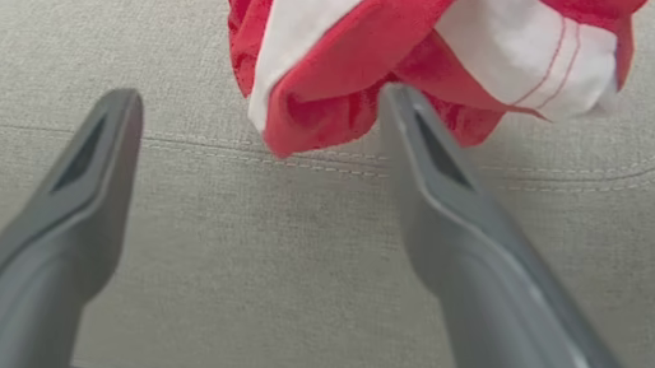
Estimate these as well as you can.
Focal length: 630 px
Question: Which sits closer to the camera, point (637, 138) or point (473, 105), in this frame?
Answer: Should be point (473, 105).

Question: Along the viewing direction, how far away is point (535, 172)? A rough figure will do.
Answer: About 30 cm.

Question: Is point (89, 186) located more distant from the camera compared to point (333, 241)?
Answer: No

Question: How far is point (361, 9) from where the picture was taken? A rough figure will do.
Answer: That's 15 cm.

